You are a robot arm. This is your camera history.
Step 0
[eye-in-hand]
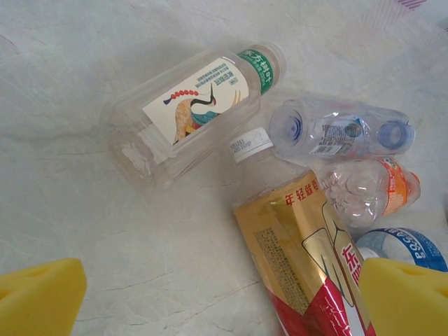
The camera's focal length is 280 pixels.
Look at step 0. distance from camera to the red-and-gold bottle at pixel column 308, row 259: 6.7in
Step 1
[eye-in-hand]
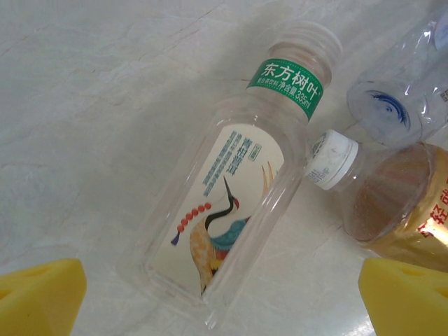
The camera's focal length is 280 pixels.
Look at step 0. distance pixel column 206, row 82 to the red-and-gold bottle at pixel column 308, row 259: 5.0in
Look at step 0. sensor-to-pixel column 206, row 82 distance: 6.7in
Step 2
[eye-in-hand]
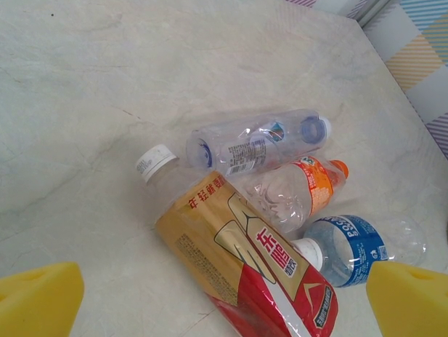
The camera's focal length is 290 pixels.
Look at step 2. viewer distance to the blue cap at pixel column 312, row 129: 13.1in
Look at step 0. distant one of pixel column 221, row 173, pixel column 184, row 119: Pixel column 221, row 173
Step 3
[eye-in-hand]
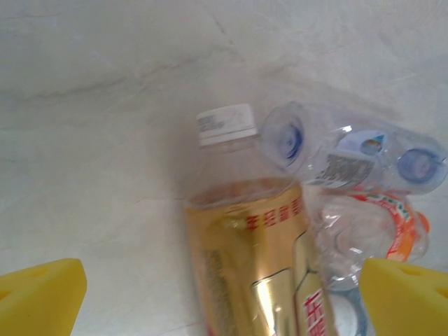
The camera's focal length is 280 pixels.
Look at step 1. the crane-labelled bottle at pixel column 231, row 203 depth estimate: 4.7in
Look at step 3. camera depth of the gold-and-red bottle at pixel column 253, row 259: 4.7in
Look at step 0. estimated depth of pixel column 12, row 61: 6.9in
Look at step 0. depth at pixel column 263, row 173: 7.5in
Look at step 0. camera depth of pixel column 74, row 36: 7.9in
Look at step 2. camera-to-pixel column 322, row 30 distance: 22.1in
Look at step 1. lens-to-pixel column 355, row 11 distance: 7.7in
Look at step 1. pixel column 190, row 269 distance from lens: 4.6in
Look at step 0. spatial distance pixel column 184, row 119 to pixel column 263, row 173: 2.7in
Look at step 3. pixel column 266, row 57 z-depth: 7.9in
